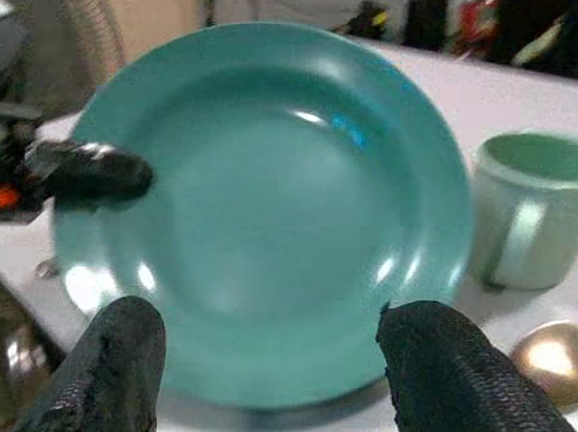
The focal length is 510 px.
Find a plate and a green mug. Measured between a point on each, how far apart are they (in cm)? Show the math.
Plate: at (306, 205), depth ≈ 30.0 cm
Green mug: at (543, 185), depth ≈ 28.9 cm
Difference in the image plane ≈ 13.4 cm
Depth difference = 30.0 − 28.9 = 1.1 cm
Straight-line distance = √(difference in the image plane² + depth difference²) = √(13.4² + 1.1²) = 13.4 cm
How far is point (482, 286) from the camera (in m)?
0.348
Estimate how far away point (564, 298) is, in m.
0.341
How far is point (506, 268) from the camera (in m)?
0.320
